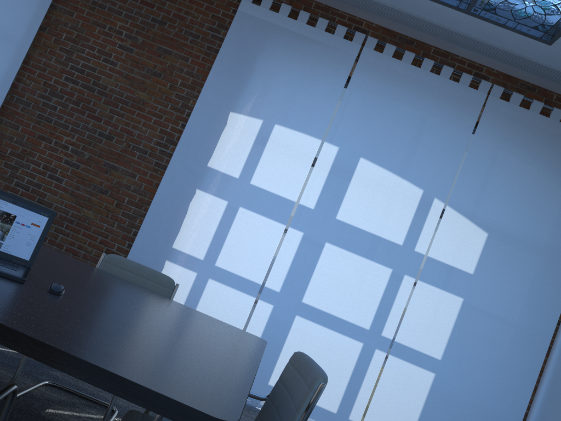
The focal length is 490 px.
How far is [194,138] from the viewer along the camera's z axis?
4.83m

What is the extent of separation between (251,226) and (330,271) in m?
0.87

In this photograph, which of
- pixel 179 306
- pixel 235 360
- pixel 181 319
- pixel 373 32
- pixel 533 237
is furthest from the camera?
pixel 373 32

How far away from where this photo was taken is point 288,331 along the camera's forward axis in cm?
462

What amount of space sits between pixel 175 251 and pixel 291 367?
2709 mm

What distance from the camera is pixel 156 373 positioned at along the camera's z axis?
142 centimetres

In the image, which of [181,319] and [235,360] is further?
[181,319]

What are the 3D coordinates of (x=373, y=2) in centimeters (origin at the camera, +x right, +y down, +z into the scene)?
(90, -220, 470)

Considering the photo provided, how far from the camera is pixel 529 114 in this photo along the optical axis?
15.7 feet

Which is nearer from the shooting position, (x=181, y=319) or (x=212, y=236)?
(x=181, y=319)

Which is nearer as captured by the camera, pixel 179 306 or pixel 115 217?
pixel 179 306

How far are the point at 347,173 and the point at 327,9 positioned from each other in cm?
177

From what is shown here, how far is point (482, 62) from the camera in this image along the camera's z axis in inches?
194

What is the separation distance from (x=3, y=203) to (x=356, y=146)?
343 cm

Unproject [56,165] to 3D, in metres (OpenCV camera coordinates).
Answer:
(-2.27, -0.65, 4.91)

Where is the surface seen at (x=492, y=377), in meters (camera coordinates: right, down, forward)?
(1.99, 1.38, 4.54)

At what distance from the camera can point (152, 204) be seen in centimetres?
477

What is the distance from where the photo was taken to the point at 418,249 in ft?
15.3

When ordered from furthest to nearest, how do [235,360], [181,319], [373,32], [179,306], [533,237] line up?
[373,32] > [533,237] > [179,306] > [181,319] > [235,360]

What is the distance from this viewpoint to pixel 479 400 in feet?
14.8

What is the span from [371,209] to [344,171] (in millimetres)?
462

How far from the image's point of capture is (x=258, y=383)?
458cm

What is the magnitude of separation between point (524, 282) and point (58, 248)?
454cm
